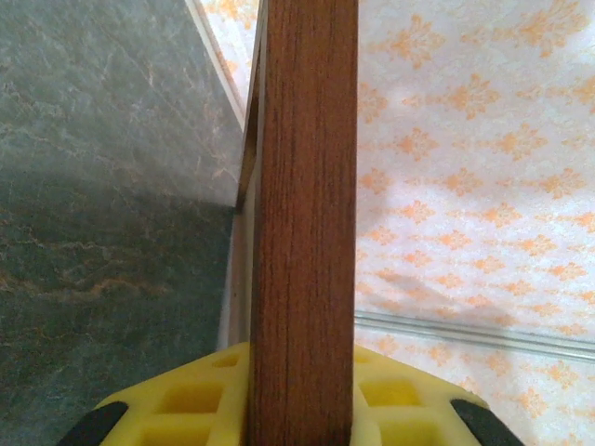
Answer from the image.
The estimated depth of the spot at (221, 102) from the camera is 18 inches.
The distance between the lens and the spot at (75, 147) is 11 inches.
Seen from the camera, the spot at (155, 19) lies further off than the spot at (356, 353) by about 10 inches.
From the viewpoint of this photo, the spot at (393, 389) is 3 inches away.
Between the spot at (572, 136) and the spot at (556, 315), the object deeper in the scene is the spot at (556, 315).
